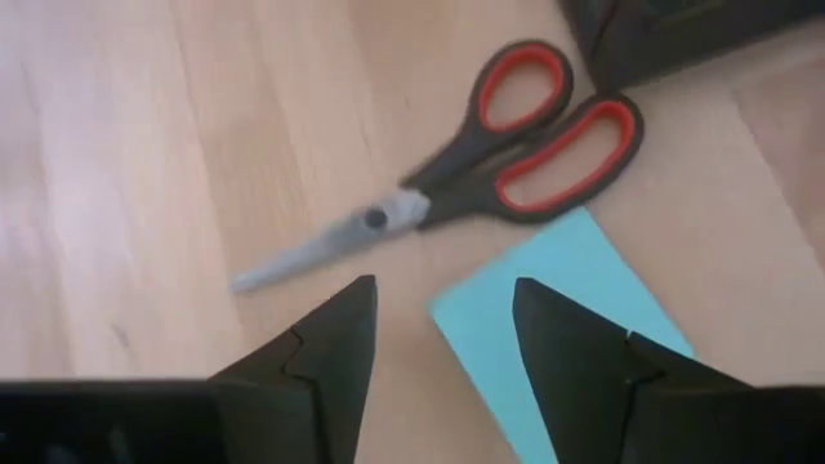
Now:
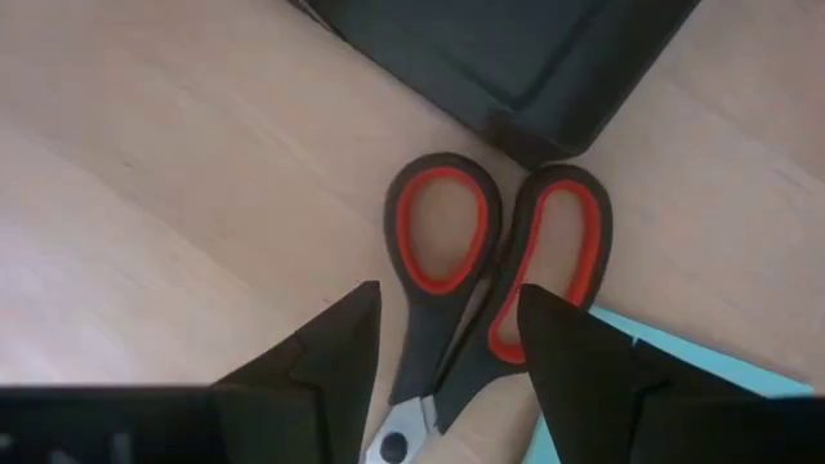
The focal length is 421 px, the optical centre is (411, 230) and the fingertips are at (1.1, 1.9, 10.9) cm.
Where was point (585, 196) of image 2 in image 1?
[627, 126]
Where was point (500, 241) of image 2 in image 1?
[549, 125]
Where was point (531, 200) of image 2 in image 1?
[586, 108]
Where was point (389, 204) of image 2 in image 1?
[495, 57]
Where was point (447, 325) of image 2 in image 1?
[478, 152]
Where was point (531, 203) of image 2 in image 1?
[584, 109]
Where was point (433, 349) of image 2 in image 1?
[459, 160]
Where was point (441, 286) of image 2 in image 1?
[492, 124]
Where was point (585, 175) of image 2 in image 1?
[634, 110]
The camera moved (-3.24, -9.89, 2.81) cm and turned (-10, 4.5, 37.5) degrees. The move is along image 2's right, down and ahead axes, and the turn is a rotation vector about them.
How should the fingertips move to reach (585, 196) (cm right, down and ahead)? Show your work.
In image 1: (627, 126)
Lens distortion: small
Corrected for the turn = (627, 126) rotated by (10, -4.5, -37.5) degrees = (469, -56)
Parallax in y = -56 - 196 = -252 px
Pixels from centre = -56 - 230 = -286 px
Depth = (focal length × move down - pixels from centre × move ahead) / parallax = (421 × (-9.89) - (-286) × 2.81) / (-252) = (-4163.69 - (-803.66)) / (-252) = -3360.03 / (-252) = 13.3 cm
Right of the camera = (x - centre x) × depth / focal length = (585 - 411) × 13.3 / 421 = 5.5 cm
Down from the camera = (y - centre y) × depth / focal length = (196 - 230) × 13.3 / 421 = -1.1 cm
Offset = (right, down, depth) - fingertips = (5.5, -1.1, 13.3) - (1.1, 1.9, 10.9) = (4.4, -3.0, 2.4) cm
Between the fingers? no
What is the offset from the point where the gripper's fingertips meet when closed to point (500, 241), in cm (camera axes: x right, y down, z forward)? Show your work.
In image 1: (549, 125)
Lens distortion: small
Corrected for the turn = (549, 125) rotated by (10, -4.5, -37.5) degrees = (403, -8)
Parallax in y = -8 - 241 = -249 px
Pixels from centre = -8 - 230 = -238 px
Depth = (focal length × move down - pixels from centre × move ahead) / parallax = (421 × (-9.89) - (-238) × 2.81) / (-249) = (-4163.69 - (-668.78)) / (-249) = -3494.91 / (-249) = 14.0 cm
Right of the camera = (x - centre x) × depth / focal length = (500 - 411) × 14.0 / 421 = 3.0 cm
Down from the camera = (y - centre y) × depth / focal length = (241 - 230) × 14.0 / 421 = 0.4 cm
Offset = (right, down, depth) - fingertips = (3.0, 0.4, 14.0) - (1.1, 1.9, 10.9) = (1.9, -1.5, 3.1) cm
Between the fingers? no
